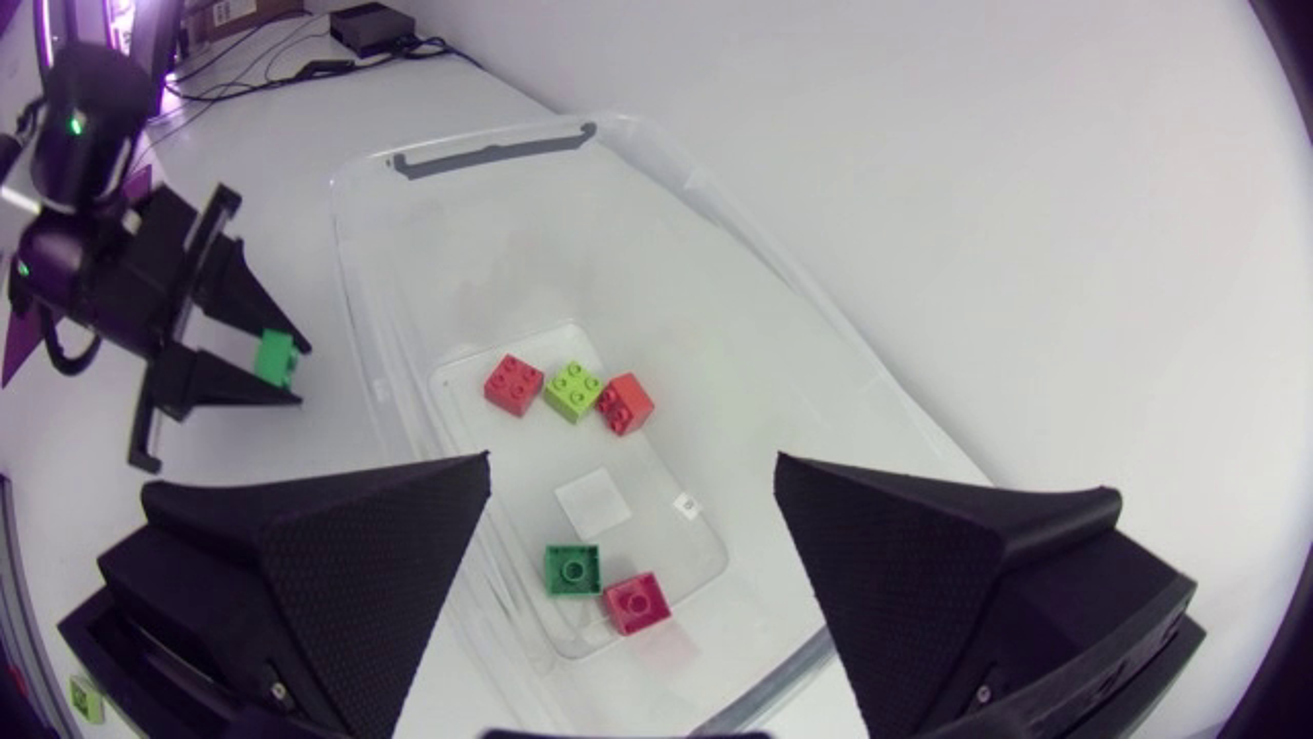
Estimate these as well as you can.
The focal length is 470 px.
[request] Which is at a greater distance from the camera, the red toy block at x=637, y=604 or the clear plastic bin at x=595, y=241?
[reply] the clear plastic bin
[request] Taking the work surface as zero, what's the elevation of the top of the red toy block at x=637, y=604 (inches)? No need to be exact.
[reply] approx. 1 in
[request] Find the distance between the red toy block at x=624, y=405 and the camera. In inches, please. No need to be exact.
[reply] approx. 12 in
